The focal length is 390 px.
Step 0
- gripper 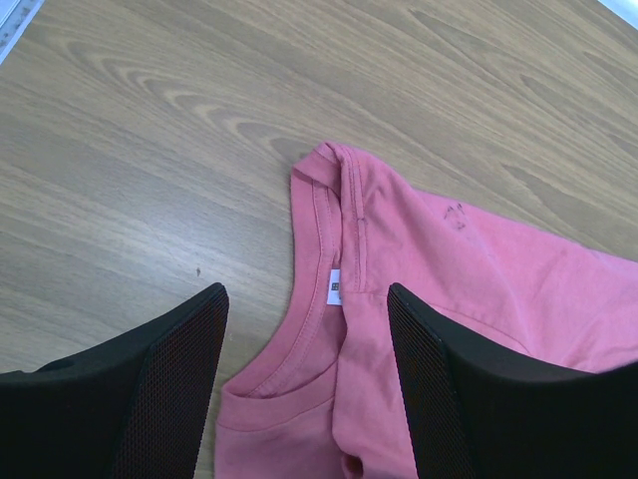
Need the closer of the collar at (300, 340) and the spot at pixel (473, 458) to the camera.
the spot at pixel (473, 458)

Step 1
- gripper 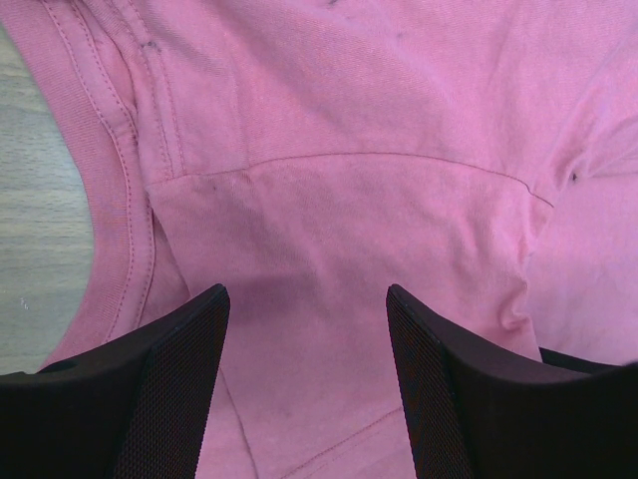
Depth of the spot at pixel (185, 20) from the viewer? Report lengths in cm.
around 15.1 cm

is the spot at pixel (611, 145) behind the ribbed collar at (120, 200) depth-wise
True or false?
true

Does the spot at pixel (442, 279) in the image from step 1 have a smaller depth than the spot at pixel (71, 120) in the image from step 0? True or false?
true

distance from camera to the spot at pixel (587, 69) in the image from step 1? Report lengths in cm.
around 21.3 cm

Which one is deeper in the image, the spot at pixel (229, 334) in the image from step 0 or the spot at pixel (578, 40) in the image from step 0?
the spot at pixel (578, 40) in the image from step 0

